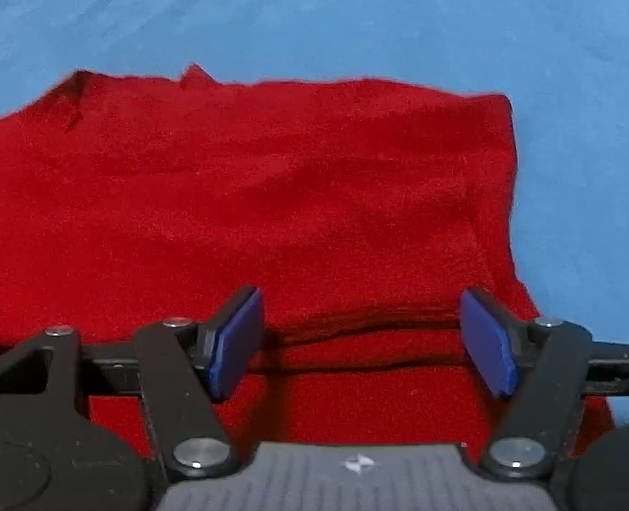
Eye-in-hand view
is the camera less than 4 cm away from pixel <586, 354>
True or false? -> false
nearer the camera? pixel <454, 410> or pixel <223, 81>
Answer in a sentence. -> It looks like pixel <454, 410> is nearer.
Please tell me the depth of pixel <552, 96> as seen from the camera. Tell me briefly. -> 26.5 cm, roughly.
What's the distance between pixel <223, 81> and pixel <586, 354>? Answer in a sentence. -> That's roughly 29.5 cm.
